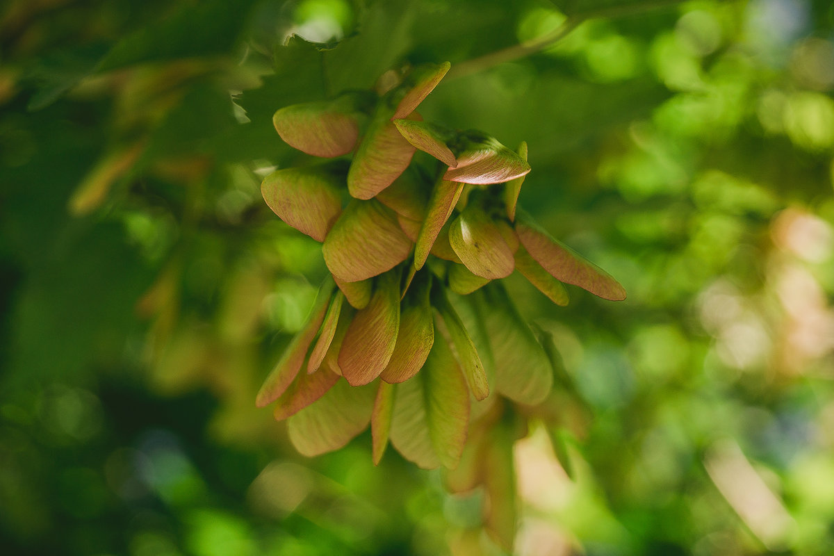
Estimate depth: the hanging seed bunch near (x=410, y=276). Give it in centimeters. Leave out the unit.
20.4
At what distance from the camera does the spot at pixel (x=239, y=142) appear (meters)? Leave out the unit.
0.269
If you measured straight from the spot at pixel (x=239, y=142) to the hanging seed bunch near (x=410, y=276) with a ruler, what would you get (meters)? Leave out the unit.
0.095
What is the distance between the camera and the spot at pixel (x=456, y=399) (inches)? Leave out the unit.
8.6
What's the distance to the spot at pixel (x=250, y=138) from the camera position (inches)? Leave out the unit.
10.5
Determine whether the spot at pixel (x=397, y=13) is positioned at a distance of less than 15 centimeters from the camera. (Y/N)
N
